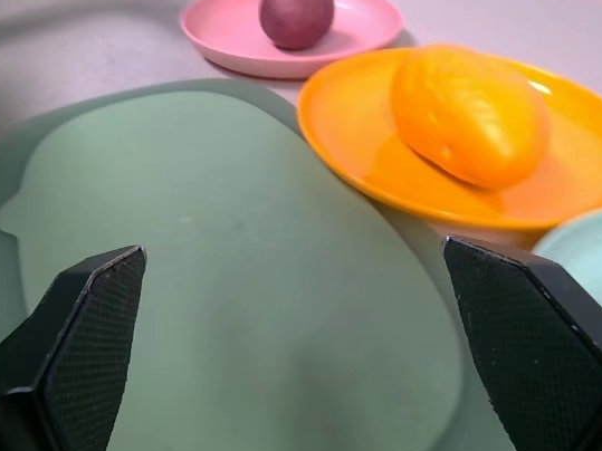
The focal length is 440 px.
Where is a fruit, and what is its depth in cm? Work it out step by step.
Position in the image: (296, 2)
Edges: (259, 11), (334, 11)
Size in pixels = 334 − 259 = 75 px
Real size ≈ 6.1 cm
Depth = focal length × real size ÷ size in pixels = 440 × 6.1 ÷ 75 = 35.8 cm
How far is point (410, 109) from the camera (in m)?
0.245
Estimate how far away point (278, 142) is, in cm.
27.7
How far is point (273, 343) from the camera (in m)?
0.180
